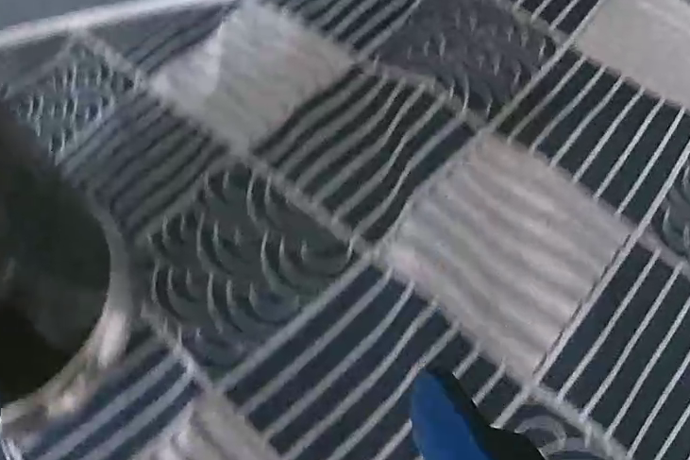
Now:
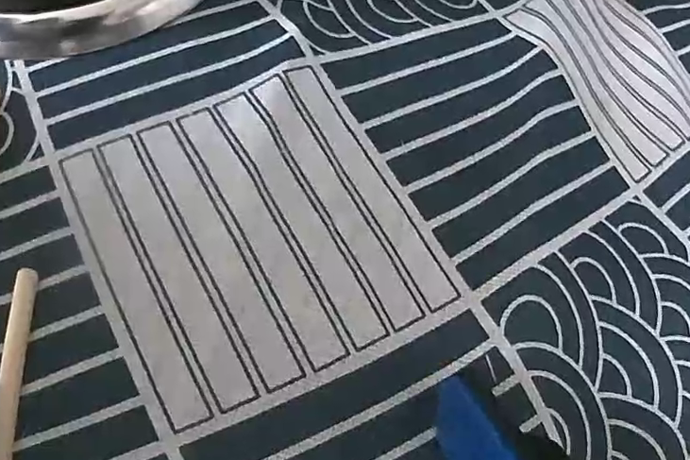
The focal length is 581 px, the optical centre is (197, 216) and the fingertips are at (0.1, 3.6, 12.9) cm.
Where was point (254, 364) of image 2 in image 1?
out of view
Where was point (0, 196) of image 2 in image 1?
out of view
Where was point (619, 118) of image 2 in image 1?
[508, 309]
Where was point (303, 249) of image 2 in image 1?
out of view
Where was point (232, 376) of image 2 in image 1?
out of view
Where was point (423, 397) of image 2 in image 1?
out of view
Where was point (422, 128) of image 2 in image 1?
[315, 417]
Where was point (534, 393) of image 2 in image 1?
out of view
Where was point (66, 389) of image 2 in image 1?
out of view
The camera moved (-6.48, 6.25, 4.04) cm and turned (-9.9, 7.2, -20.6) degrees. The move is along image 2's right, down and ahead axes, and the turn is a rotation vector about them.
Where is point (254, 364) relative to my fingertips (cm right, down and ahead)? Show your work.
In image 1: out of view, so can't triangulate
Depth by eye ≈ 11.7 cm
Right of the camera = (x - centre x) × depth / focal length = (254 - 197) × 11.7 / 581 = 1.1 cm
Down from the camera = (y - centre y) × depth / focal length = (364 - 216) × 11.7 / 581 = 3.0 cm
From the fingertips = (right, down, depth) - fingertips = (1.1, 3.0, 11.7) - (0.1, 3.6, 12.9) = (1.0, -0.6, -1.2) cm
Would the fingertips close on that exact spot? yes
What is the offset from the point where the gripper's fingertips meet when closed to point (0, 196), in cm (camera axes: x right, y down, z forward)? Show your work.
In image 1: out of view, so can't triangulate
Depth by eye ≈ 13.8 cm
Right of the camera ≈ -4.9 cm
Down from the camera ≈ -0.5 cm
From the fingertips = (right, down, depth) - fingertips = (-4.9, -0.5, 13.8) - (0.1, 3.6, 12.9) = (-5.0, -4.1, 0.9) cm
Would the fingertips close on that exact spot? no
